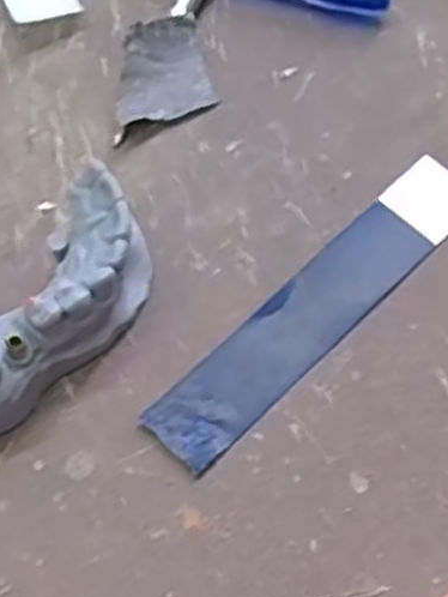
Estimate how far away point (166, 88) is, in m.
0.24
